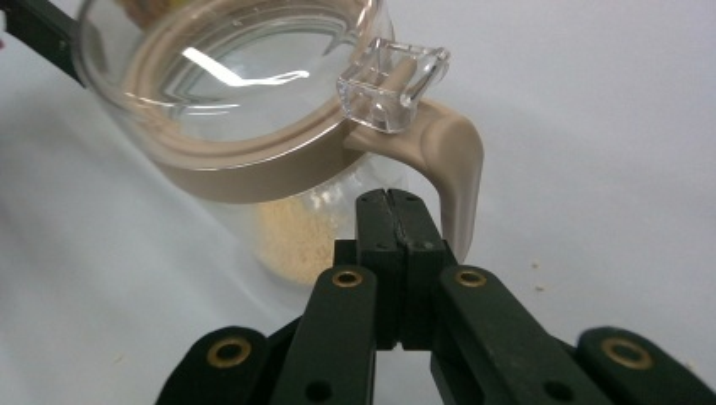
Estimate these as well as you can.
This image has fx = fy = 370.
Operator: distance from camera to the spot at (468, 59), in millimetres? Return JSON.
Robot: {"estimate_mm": 223}
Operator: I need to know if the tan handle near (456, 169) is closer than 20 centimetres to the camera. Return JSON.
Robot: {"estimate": true}
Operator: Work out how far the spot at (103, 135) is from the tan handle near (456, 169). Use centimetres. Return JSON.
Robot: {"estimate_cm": 25.4}
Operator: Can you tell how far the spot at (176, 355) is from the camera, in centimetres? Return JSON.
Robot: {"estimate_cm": 16.0}
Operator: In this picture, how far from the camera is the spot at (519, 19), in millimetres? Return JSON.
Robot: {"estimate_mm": 234}
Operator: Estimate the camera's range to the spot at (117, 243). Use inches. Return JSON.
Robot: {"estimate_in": 7.8}
